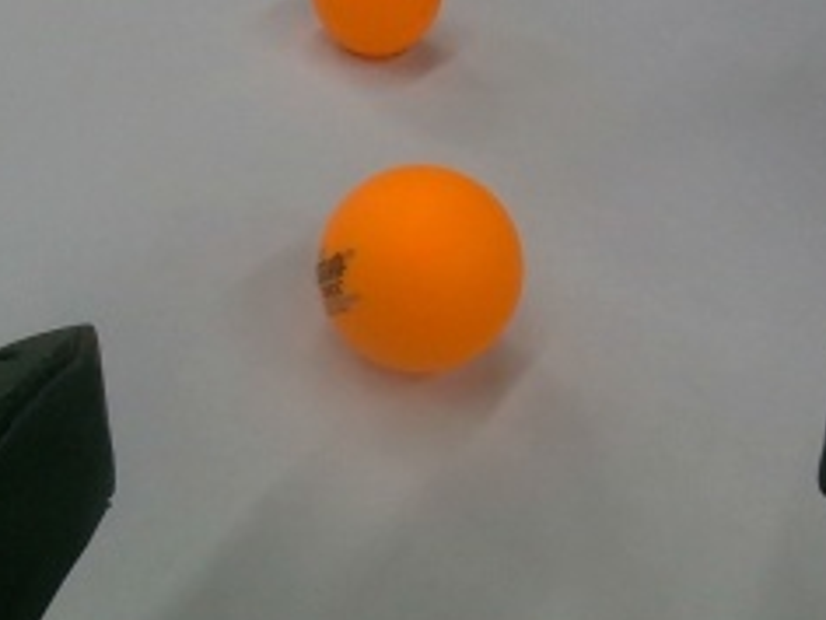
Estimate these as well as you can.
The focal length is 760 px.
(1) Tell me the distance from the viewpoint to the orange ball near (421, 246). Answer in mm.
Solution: 132 mm.
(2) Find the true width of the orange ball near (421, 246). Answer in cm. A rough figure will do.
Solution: 4 cm.
